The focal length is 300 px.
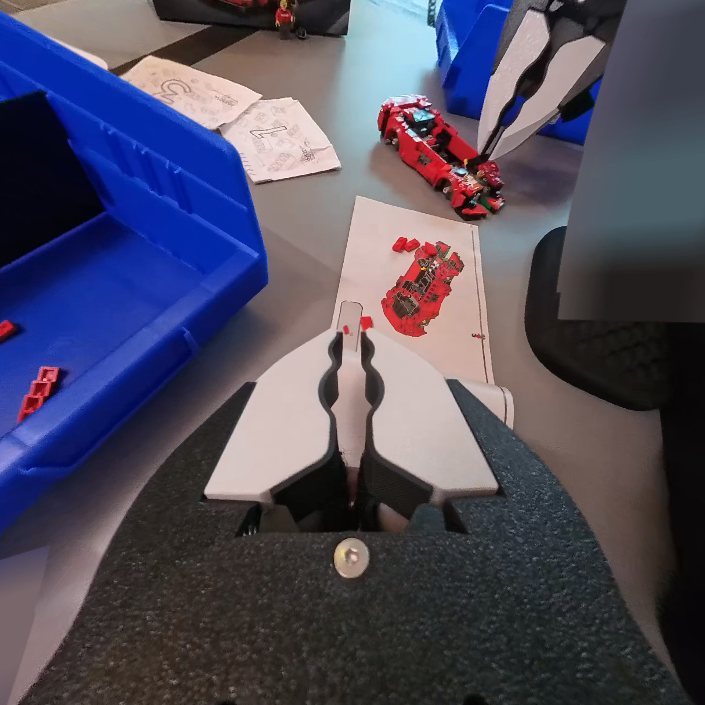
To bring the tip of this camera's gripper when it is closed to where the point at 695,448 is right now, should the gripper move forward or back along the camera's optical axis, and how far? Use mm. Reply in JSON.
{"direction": "forward", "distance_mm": 58}

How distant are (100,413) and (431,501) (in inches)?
5.64

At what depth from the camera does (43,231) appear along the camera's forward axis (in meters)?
0.20

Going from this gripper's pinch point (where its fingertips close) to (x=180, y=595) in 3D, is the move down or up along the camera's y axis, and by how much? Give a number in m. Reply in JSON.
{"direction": "down", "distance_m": 0.046}

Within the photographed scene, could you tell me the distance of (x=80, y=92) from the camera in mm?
155

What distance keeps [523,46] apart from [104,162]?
31.9cm

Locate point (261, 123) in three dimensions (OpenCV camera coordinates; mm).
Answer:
(-97, -242, 314)

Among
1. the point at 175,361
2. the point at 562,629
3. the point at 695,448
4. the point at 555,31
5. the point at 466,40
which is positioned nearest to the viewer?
the point at 562,629

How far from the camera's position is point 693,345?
9.41 inches

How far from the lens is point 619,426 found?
0.727ft

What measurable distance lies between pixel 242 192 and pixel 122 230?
0.469ft

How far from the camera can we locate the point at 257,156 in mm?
288

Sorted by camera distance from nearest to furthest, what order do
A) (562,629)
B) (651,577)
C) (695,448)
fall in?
1. (562,629)
2. (651,577)
3. (695,448)

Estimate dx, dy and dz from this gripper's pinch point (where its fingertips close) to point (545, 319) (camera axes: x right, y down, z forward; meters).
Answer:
(0.158, -0.018, 0.098)

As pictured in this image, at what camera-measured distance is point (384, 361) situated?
10.4 cm

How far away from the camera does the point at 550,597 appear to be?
0.147 ft

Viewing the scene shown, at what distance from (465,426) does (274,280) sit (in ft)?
0.63

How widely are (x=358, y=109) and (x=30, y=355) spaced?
41.3 cm

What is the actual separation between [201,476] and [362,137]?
0.39 meters

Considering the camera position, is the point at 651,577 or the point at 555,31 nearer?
the point at 651,577

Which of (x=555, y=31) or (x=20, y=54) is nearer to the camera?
(x=20, y=54)

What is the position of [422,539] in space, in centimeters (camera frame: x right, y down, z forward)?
(1.2, 3.3, 5.2)

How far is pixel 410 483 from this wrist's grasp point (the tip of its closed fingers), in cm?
8.8

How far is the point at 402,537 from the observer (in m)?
0.05

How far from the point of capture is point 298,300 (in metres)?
0.23

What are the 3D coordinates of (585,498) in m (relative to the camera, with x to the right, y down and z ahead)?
(0.151, 0.095, 0.192)

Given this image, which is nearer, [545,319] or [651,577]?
[651,577]
